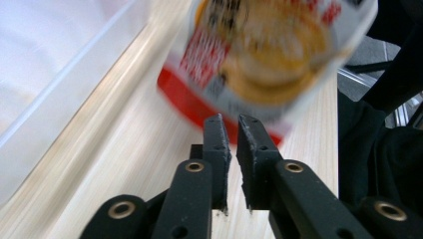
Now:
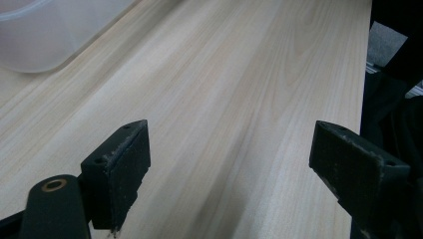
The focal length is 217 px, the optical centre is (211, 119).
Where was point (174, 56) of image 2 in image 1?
[143, 150]
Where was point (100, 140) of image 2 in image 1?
out of view
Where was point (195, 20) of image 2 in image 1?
[162, 97]
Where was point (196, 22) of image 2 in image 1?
[164, 100]
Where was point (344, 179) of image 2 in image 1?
on the gripper
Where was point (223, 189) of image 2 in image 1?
out of view
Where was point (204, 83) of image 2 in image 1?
hidden
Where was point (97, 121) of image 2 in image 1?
out of view
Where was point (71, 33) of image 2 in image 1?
[19, 165]
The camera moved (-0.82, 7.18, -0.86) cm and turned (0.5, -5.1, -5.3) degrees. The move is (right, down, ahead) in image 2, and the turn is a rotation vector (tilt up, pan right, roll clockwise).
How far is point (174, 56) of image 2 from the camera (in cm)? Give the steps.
In image 1: (143, 150)
Lens distortion: small
Without the rotation = (143, 150) rotated by (-0.5, 5.1, 5.3) degrees = (161, 146)
Parallax in y = 146 - 56 = 90 px
Pixels from centre = 146 - 119 = 27 px
Depth = (focal length · move down - pixels from centre · move ahead) / parallax = (217 · 7.18 - 27 · (-0.86)) / 90 = (1558.06 - (-23.22)) / 90 = 1581.28 / 90 = 17.6 cm
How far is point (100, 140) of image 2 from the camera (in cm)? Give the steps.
In image 1: out of view, so can't triangulate
Depth by eye ≈ 13.3 cm
